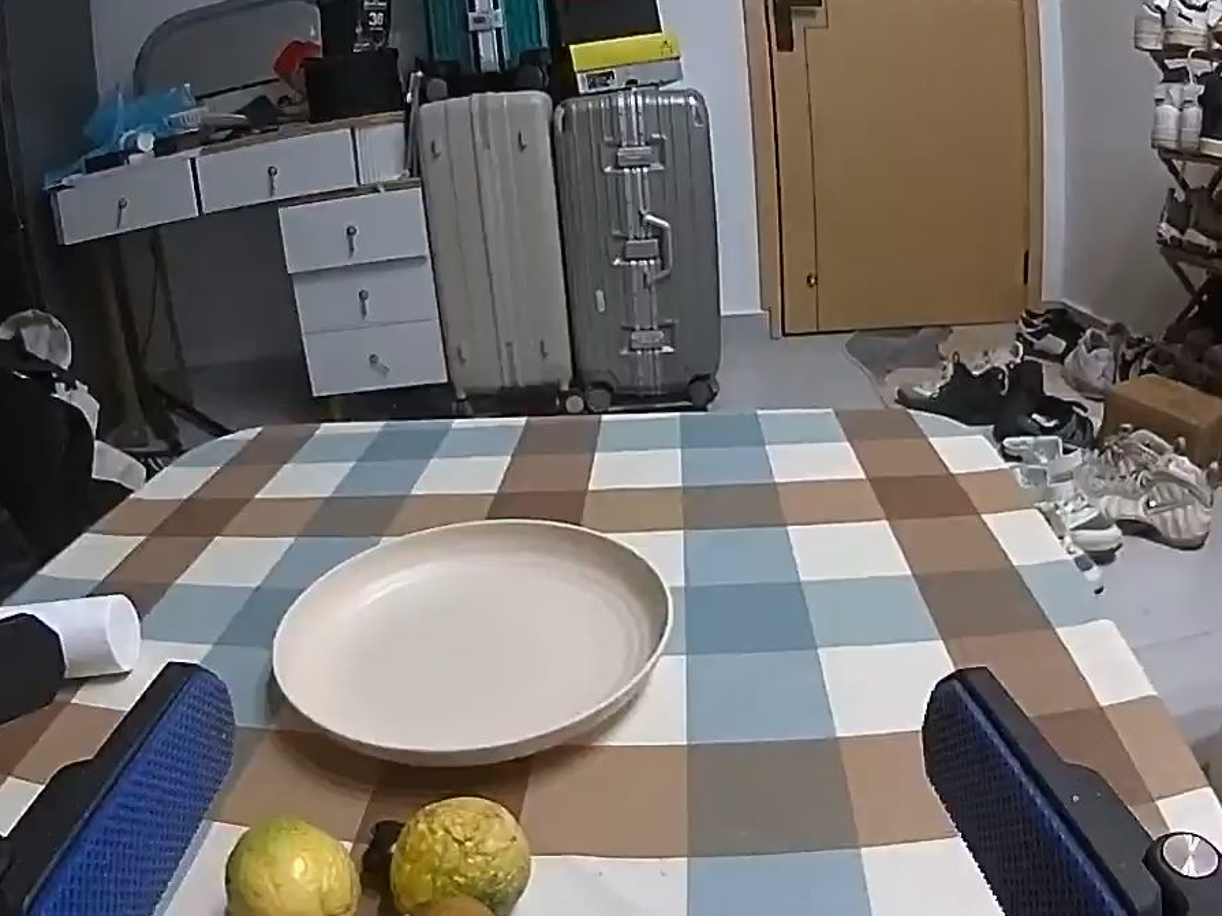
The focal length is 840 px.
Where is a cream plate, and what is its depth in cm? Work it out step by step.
Pixel: (467, 643)
Opposite edges: (274, 659), (670, 626)
Size in pixels = sqrt((670 - 274)^2 + (659 - 626)^2) = 397 px
Physical size ≈ 20.6 cm
Distance from the camera = focal length * physical size / size in pixels = 840 * 20.6 / 397 = 43.6 cm
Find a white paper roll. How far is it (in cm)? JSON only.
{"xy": [96, 631], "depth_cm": 40.9}
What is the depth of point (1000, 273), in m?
2.48
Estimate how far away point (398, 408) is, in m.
2.21
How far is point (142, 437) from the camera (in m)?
2.25
